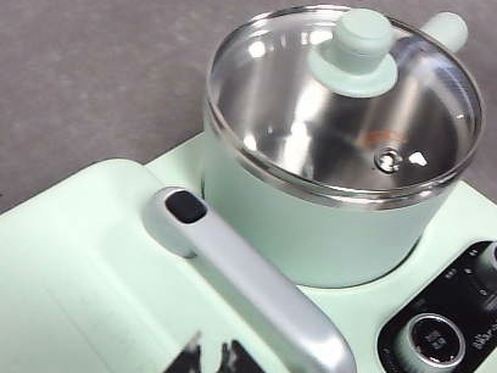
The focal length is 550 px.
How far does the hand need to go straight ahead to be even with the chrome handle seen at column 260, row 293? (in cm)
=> 11.9 centimetres more.
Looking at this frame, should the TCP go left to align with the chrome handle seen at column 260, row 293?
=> no
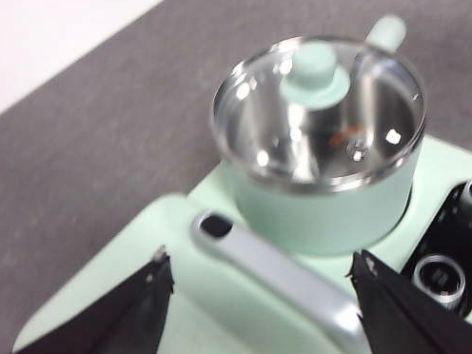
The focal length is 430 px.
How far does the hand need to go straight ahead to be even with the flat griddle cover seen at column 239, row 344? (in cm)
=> 10.0 centimetres more.
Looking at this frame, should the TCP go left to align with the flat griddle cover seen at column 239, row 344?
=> yes
